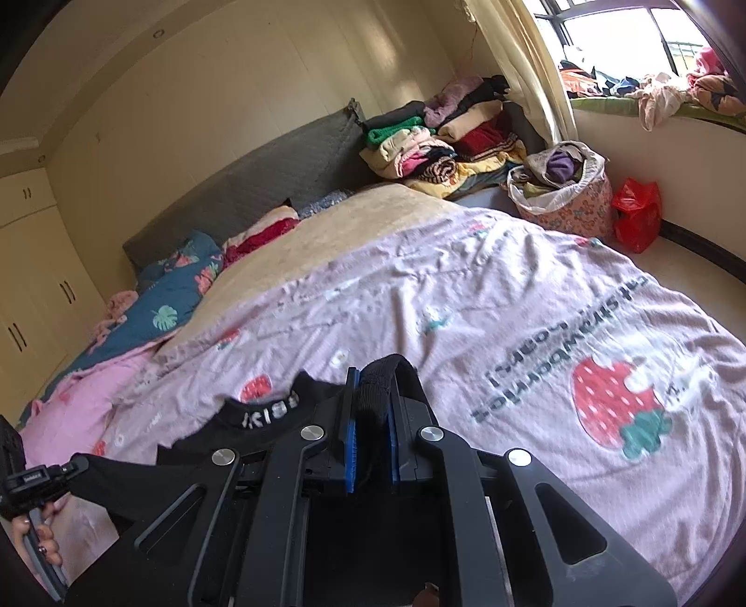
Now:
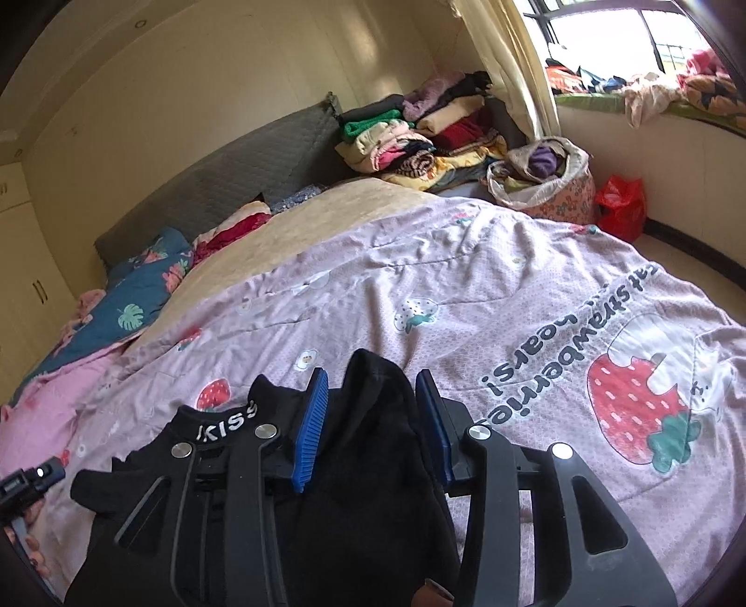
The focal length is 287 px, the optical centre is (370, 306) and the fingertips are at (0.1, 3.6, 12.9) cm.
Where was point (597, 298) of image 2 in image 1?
[587, 307]
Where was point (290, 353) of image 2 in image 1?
[325, 351]
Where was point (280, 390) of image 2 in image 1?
[319, 384]
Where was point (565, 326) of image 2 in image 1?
[557, 331]
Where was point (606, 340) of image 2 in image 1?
[592, 344]
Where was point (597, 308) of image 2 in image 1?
[587, 316]
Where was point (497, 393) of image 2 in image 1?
[496, 385]
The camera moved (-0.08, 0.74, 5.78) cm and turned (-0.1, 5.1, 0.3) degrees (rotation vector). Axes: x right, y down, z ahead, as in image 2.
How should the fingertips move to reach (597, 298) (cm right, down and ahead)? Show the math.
In image 1: (587, 307)
Lens distortion: noticeable, but triangulation still works here
With the camera's turn undone = (587, 307) rotated by (0.1, -5.1, -0.3) degrees = (549, 305)
Shift in x = 549 - 597 = -48 px
Pixels from centre = 549 - 370 = 179 px
Depth = (focal length × move right - pixels from centre × move ahead) / shift = (287 × (-0.08) - 179 × 5.78) / (-48) = (-22.96 - 1034.62) / (-48) = -1057.58 / (-48) = 22.0 cm
Right of the camera ≈ 22.6 cm
Down from the camera ≈ -0.8 cm
Offset = (right, down, depth) - fingertips = (22.6, -0.8, 22.0) - (0.1, 3.6, 12.9) = (22.5, -4.4, 9.1) cm
Between the fingers? no
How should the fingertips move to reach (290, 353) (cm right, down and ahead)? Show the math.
In image 1: (325, 351)
Lens distortion: small
With the camera's turn undone = (325, 351) rotated by (0.1, -5.1, -0.3) degrees = (299, 352)
Shift in x = 299 - 290 = 9 px, too small to triangulate
Depth ≈ 35.0 cm
Right of the camera ≈ -10.2 cm
Down from the camera ≈ 5.9 cm
Offset = (right, down, depth) - fingertips = (-10.2, 5.9, 35.0) - (0.1, 3.6, 12.9) = (-10.3, 2.3, 22.1) cm
Between the fingers? no
